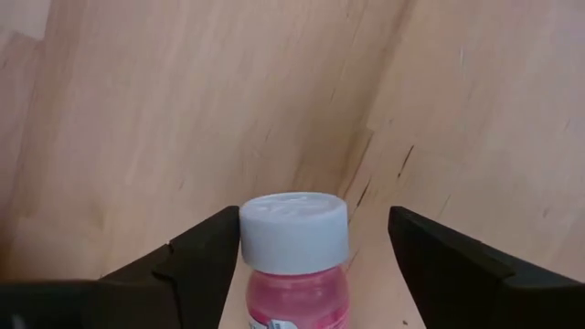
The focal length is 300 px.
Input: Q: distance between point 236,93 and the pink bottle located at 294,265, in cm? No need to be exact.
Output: ~7 cm
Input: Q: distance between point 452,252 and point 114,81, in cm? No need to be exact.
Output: ~14 cm
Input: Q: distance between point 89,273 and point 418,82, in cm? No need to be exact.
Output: ~17 cm
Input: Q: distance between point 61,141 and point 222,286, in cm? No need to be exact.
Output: ~11 cm
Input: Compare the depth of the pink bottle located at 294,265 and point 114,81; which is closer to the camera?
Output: The pink bottle located at 294,265
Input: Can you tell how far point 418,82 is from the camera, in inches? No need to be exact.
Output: ~5 in
